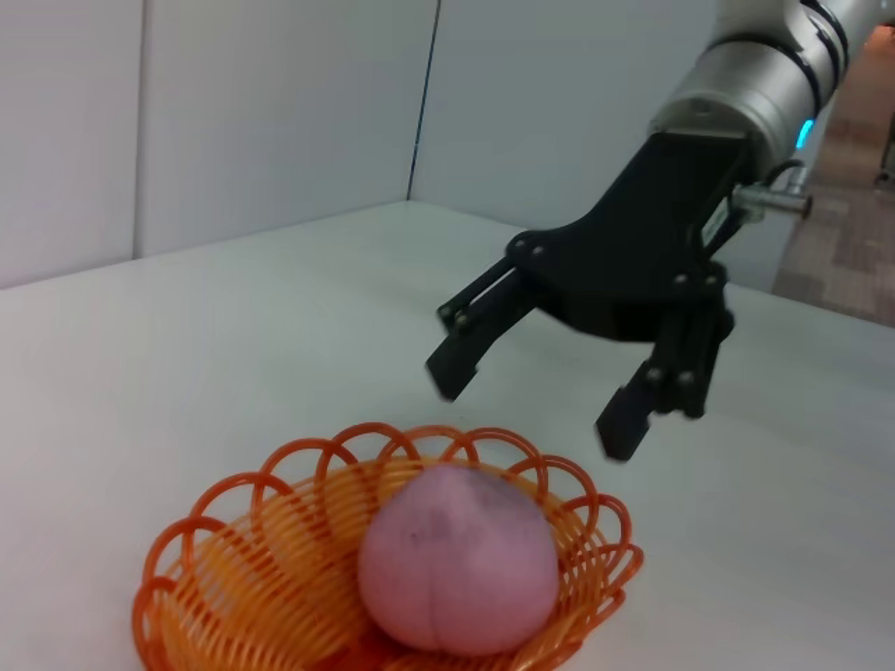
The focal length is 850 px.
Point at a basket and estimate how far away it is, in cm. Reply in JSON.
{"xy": [259, 597], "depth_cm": 26.1}
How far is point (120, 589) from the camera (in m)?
0.278
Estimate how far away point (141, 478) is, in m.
0.335
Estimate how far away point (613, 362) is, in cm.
54.8
